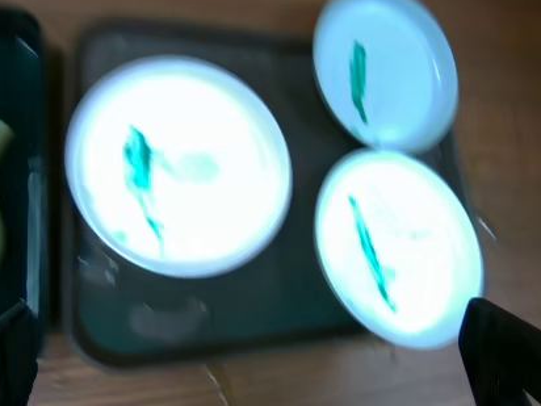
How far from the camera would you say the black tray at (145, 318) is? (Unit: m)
I'd estimate 0.327 meters.
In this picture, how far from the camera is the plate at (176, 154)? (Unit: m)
Roughly 0.371 meters from the viewpoint.
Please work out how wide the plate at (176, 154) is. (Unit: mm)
About 188 millimeters across.
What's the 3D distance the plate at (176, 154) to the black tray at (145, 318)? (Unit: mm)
136 millimeters or so.
